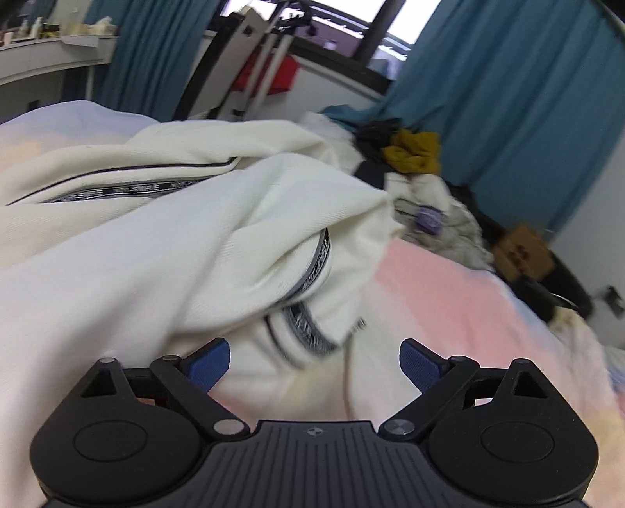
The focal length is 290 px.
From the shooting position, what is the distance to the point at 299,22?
2.742ft

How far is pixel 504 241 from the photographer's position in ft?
4.175

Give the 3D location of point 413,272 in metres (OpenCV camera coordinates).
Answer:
(0.122, 0.001, 0.354)

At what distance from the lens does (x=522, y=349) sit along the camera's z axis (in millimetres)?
359

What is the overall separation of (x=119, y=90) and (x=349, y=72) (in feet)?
4.194

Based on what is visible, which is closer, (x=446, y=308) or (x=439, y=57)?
(x=446, y=308)

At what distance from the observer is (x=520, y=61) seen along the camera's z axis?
36.40 inches

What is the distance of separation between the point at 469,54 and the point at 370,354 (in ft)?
4.890

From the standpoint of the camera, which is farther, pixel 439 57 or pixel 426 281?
pixel 439 57

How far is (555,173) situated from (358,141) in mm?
1249

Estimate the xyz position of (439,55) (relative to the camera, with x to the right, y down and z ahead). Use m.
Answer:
(0.577, -1.013, 1.002)

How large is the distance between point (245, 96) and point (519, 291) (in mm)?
1364

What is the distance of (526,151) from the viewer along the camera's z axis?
1.200m

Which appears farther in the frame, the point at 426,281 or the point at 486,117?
the point at 486,117

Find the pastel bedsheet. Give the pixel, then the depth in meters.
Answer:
(449,296), 0.356 meters

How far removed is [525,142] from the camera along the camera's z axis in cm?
117.5

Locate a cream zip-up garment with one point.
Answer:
(156, 234)

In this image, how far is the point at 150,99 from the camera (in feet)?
3.893

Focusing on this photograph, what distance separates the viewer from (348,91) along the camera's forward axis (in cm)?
125.1

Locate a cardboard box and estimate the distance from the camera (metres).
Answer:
(524, 254), 1.209 metres
